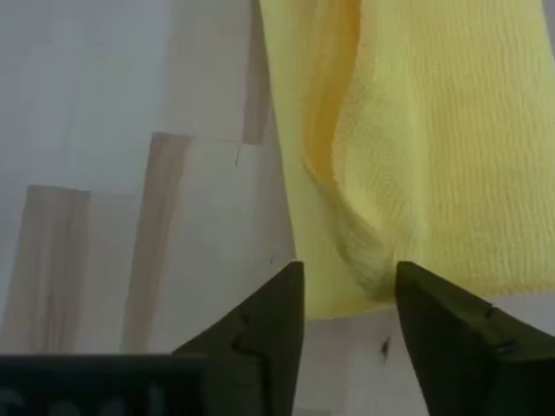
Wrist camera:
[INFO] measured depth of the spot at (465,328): 2.5 in
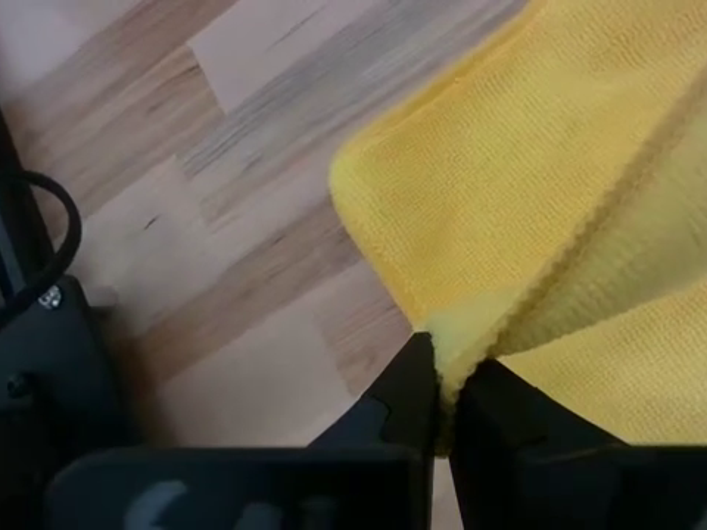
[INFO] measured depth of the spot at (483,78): 6.5 in
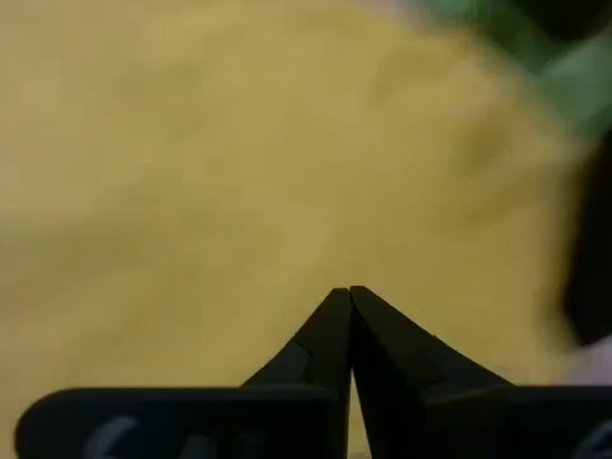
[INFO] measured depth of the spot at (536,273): 7.5 in
